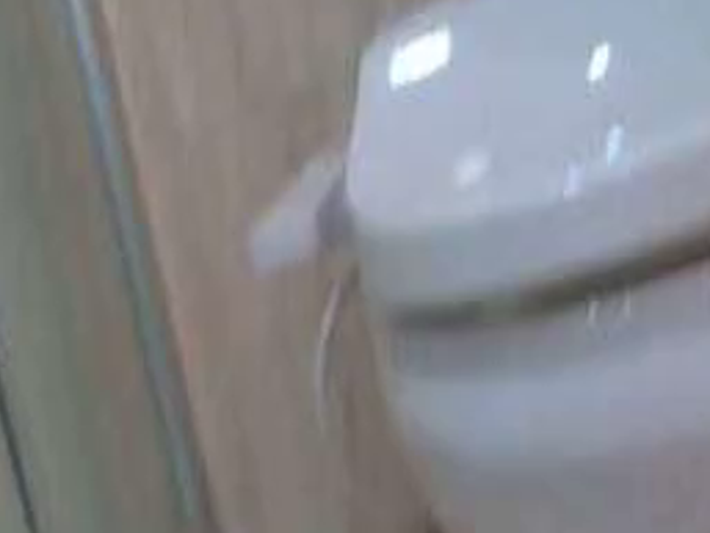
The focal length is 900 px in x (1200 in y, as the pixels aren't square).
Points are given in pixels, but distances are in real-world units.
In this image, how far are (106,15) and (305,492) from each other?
0.581m

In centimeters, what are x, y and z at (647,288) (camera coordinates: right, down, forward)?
(15.5, 1.0, 49.7)

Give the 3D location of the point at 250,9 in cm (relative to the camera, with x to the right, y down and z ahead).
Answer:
(-14.3, -25.7, 124.3)

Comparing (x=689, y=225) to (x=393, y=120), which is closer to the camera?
(x=689, y=225)

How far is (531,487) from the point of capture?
0.546 metres

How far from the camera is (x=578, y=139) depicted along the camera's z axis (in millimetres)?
558

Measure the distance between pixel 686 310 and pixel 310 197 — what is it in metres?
0.383

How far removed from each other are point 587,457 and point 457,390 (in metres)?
0.090

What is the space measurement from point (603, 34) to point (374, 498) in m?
0.671

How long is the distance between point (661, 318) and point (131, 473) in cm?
94.9

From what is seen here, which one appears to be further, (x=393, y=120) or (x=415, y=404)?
(x=393, y=120)

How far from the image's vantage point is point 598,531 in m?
0.535

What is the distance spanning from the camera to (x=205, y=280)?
1.277 meters

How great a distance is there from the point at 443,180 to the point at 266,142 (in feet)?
2.198

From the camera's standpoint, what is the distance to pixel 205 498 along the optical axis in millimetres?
1298

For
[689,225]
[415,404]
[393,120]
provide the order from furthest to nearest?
[393,120] > [415,404] > [689,225]

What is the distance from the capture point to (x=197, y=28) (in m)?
1.258

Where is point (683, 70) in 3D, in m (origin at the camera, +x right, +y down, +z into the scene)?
(0.199, -0.088, 0.586)

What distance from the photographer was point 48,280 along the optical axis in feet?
4.310

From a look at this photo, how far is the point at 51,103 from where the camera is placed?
129.7cm

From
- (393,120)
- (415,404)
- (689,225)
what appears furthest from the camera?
(393,120)

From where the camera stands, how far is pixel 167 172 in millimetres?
1278
